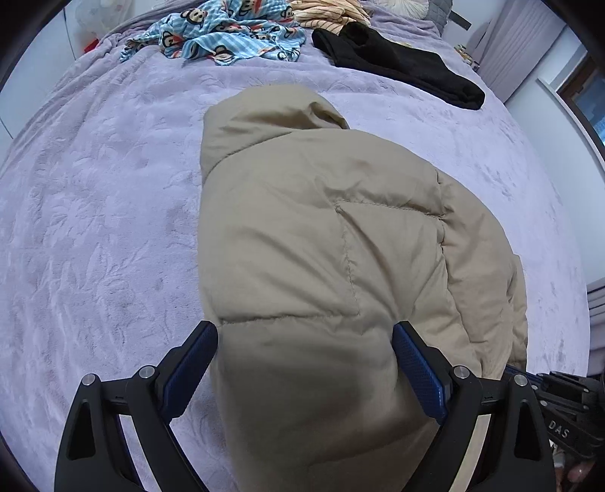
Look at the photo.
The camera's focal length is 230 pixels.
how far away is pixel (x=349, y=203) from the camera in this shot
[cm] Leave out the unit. 10.0
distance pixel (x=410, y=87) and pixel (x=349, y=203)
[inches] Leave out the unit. 19.1
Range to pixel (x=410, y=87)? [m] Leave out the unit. 0.367
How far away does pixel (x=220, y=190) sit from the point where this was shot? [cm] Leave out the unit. 11.5
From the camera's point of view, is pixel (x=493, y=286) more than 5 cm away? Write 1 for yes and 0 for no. 1
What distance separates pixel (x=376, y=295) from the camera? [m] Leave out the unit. 0.094
